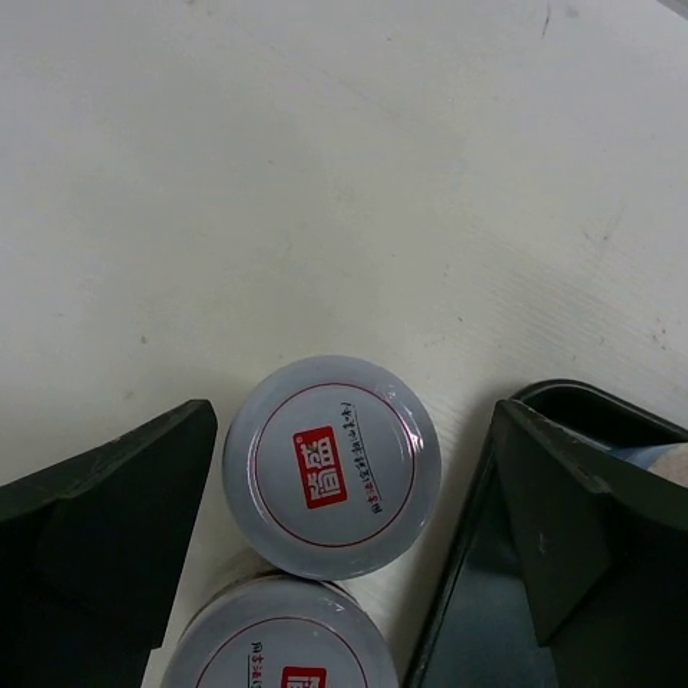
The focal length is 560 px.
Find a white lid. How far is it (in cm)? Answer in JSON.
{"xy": [285, 631], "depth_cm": 14.1}
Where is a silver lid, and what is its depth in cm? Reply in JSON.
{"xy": [330, 447], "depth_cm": 15.4}
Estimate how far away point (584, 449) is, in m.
0.10
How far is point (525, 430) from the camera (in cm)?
11.9
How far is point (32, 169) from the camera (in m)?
0.25
